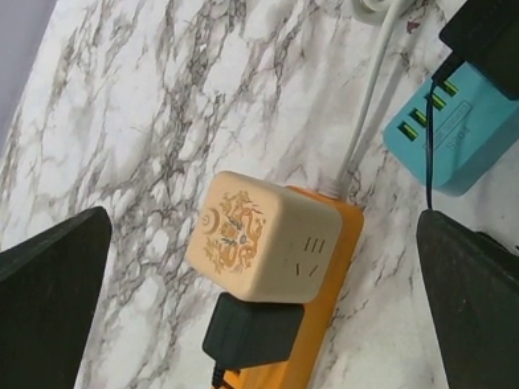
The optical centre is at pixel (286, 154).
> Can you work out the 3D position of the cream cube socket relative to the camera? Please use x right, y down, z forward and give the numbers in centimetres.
(-1.2, 4.2, 25.4)
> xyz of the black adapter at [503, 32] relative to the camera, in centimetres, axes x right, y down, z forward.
(9.0, -5.0, 21.3)
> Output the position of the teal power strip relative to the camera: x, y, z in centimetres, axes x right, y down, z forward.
(9.8, -1.6, 26.0)
